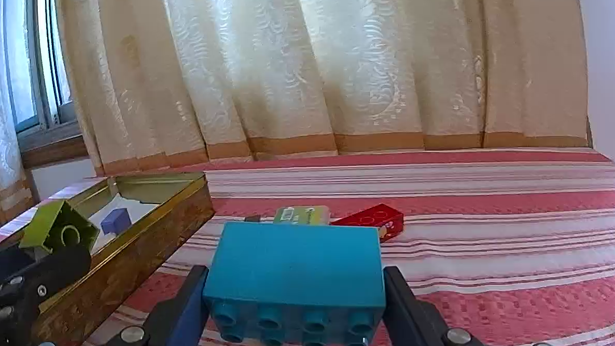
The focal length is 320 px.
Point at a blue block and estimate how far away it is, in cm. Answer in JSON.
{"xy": [295, 267], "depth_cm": 11.2}
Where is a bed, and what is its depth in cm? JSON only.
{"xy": [523, 247], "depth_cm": 22.7}
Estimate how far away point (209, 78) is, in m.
0.529
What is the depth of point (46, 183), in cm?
82.8
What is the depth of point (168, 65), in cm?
53.9
